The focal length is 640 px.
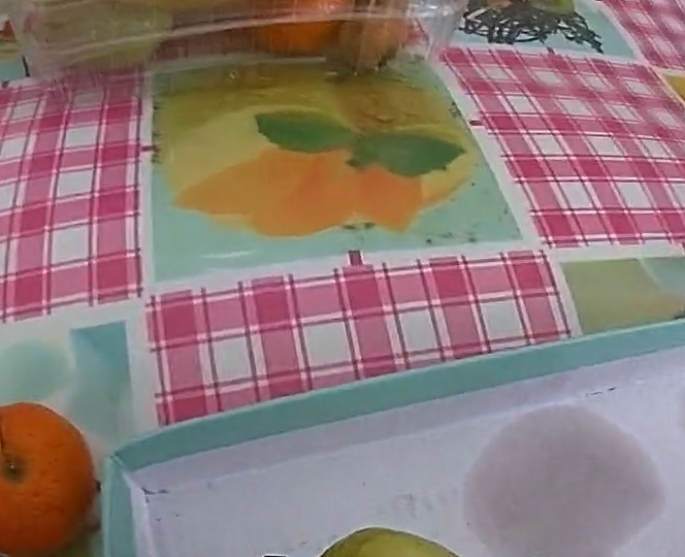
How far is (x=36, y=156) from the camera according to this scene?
206mm

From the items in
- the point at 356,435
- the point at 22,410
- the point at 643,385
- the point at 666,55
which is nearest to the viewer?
the point at 22,410

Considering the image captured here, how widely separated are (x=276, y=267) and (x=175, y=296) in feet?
0.100

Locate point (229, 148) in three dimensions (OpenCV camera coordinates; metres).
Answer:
(-0.039, -0.046, 0.213)

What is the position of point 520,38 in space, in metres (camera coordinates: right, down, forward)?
(0.083, -0.122, 0.290)

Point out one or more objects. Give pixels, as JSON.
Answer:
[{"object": "clear plastic box", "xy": [234, 15]}]

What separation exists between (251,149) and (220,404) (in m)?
0.092

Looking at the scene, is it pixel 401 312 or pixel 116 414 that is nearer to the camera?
pixel 116 414

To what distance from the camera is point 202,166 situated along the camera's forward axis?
207mm

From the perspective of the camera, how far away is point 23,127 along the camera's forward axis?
8.51 inches

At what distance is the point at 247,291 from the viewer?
0.591 feet

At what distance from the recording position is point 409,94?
0.795 feet

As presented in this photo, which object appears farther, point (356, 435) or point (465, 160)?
point (465, 160)

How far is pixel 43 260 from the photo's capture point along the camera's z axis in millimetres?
180

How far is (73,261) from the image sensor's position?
180 millimetres

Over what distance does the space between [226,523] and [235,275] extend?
0.071 m

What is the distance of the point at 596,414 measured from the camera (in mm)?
173

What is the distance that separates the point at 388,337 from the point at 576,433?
0.061 metres
